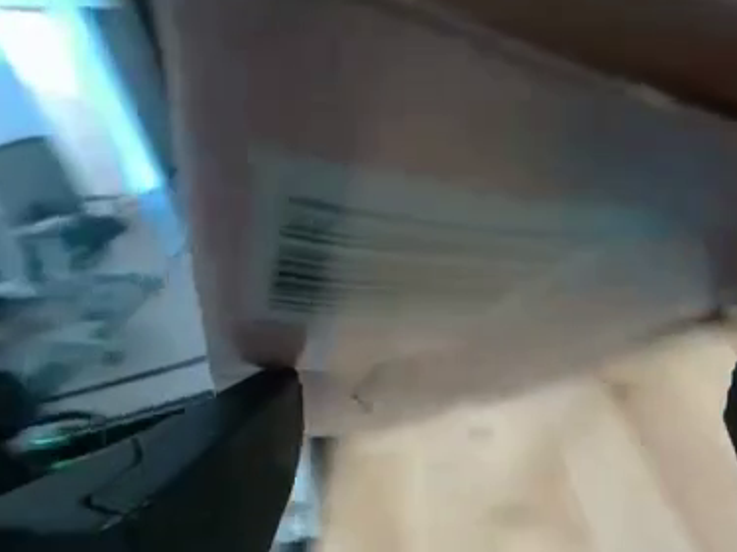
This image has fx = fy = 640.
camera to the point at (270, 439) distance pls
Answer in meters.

0.09m

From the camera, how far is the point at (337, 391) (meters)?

0.12m

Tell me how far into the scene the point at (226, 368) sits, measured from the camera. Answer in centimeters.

11cm

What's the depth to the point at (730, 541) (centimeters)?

28cm

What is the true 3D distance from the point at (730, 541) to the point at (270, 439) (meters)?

0.29m

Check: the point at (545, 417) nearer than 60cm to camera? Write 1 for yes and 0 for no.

1

